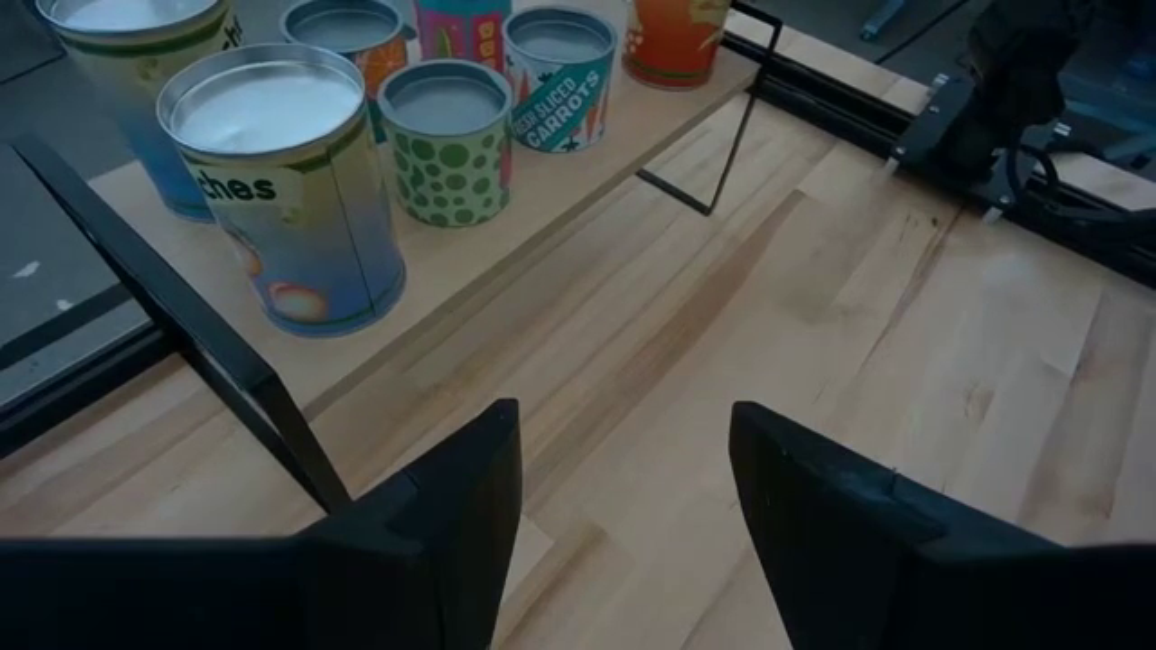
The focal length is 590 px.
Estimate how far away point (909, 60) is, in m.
2.56
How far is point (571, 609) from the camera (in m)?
0.34
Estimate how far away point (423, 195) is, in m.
0.29
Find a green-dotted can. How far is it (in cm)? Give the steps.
Location: (447, 98)
Edges: (444, 60), (444, 226)
Span in the image = 226 - 60 = 166 px
Actual span ≈ 8.2 cm
Distance from the camera = focal length · actual span / span in the image = 590 · 8.2 / 166 = 29.1 cm
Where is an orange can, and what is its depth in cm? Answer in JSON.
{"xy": [676, 26], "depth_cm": 36.2}
